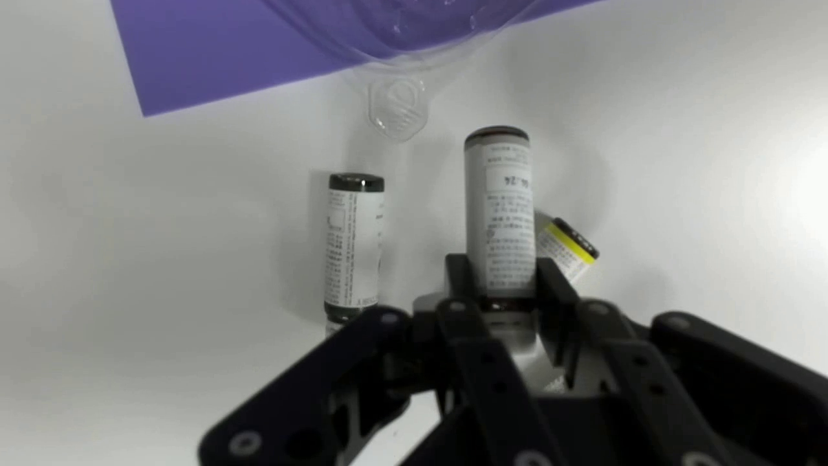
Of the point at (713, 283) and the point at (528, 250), the point at (713, 283) is lower.
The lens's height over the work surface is 8.3 in.
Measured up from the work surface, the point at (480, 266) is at 2.2 in.
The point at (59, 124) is 0.0 in above the work surface.
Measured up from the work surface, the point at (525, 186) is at 1.9 in.
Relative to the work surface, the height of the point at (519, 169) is 1.9 in.
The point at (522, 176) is 1.9 in above the work surface.
